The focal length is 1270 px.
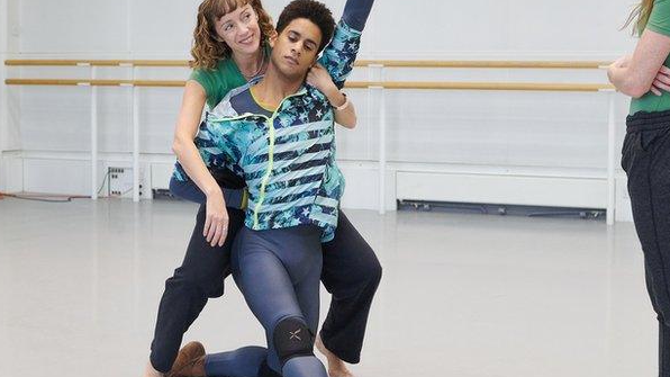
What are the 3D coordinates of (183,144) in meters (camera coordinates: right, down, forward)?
(-0.40, -0.12, 3.38)

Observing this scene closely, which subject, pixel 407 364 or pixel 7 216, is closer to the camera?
pixel 407 364

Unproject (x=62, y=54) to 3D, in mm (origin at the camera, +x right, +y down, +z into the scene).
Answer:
(-2065, -1013, 9551)

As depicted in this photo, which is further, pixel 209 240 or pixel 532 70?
pixel 532 70

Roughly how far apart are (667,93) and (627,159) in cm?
18

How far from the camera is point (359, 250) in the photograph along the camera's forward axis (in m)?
3.62

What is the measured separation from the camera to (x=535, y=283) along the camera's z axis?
18.2 ft

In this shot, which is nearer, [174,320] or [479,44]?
[174,320]

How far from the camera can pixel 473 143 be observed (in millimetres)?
8400

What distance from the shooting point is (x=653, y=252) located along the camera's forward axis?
2.82m

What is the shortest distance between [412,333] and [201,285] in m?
1.17

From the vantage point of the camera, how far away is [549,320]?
4.69 meters

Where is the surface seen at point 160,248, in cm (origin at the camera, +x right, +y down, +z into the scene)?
(-91, 31, 657)

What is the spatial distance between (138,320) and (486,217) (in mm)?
3841

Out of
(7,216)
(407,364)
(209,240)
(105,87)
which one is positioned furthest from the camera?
(105,87)

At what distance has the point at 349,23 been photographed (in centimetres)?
335

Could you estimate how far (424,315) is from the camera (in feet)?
15.7

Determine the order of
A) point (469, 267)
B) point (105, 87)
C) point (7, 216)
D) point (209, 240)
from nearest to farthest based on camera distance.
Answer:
point (209, 240) < point (469, 267) < point (7, 216) < point (105, 87)

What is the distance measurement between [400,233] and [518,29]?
71.2 inches

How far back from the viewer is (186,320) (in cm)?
354

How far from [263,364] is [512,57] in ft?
16.4

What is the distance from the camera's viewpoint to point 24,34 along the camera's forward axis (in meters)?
9.66

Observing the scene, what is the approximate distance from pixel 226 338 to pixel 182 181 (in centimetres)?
100
